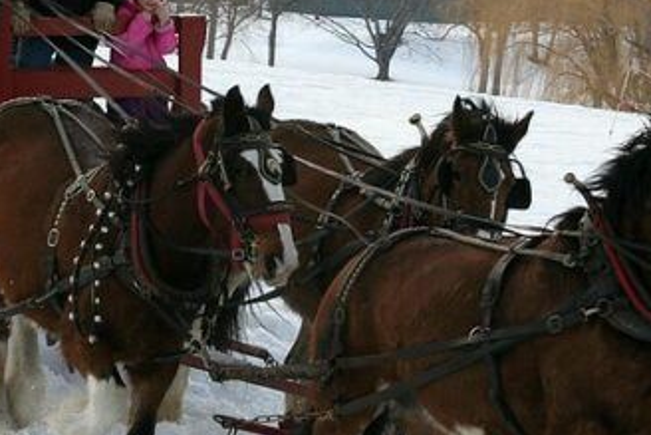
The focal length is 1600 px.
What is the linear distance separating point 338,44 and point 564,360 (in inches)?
2505

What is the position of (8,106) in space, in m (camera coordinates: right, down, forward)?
(-1.60, -0.56, 8.02)

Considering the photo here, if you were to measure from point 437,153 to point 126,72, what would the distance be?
2.15 meters

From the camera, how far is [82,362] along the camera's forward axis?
22.5ft

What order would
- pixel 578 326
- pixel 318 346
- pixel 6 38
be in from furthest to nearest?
pixel 6 38 > pixel 318 346 > pixel 578 326

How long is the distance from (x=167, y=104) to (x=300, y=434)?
357cm

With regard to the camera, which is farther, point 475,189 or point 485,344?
point 475,189

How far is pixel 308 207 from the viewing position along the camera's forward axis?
765 centimetres

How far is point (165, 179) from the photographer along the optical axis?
6.74 m

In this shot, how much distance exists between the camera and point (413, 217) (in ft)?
24.1

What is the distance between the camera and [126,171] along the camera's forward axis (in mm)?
6859

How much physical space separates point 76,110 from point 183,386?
1.51 metres

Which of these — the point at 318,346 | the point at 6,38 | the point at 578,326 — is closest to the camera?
the point at 578,326

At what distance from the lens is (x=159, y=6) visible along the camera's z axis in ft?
30.6

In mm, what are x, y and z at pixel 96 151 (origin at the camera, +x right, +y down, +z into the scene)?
(-1109, -317, 7698)

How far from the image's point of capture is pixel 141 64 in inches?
356

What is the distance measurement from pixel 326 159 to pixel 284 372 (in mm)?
2184

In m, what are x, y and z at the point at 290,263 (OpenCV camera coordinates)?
(-0.13, 0.17, 6.07)

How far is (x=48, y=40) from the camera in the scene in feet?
28.0

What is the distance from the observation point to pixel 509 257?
561 cm

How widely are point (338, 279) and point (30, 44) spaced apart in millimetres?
3682

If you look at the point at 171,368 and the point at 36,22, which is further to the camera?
the point at 36,22

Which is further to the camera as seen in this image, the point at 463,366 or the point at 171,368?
the point at 171,368
